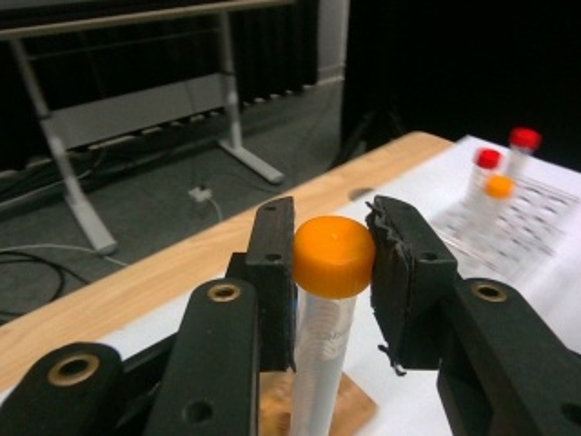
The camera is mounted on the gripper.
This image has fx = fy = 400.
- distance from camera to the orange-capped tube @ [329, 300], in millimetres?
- ~94 mm.
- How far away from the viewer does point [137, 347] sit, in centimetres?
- ~34 cm.
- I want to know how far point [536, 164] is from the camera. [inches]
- ~23 in.
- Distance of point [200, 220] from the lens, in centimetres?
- ~154 cm.
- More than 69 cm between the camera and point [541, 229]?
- No.
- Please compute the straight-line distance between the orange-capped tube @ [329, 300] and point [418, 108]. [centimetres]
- ~152 cm.
